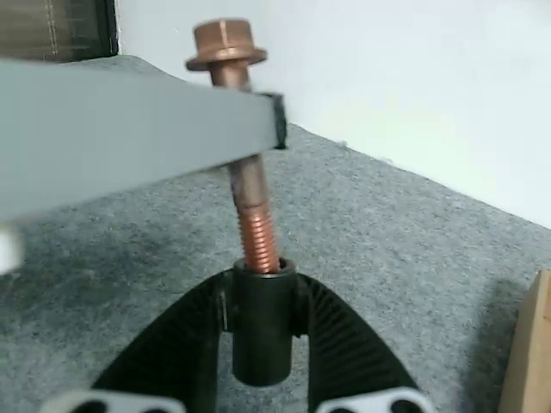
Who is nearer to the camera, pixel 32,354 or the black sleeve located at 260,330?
the black sleeve located at 260,330
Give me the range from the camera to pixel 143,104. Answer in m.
approx. 0.065 meters
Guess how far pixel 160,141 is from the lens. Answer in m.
approx. 0.068 meters
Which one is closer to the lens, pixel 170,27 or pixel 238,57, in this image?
pixel 238,57
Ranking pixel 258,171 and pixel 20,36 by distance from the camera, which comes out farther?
pixel 20,36
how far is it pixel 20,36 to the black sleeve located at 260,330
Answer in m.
approx. 0.757 meters
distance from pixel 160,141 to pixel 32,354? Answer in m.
approx. 0.213 meters
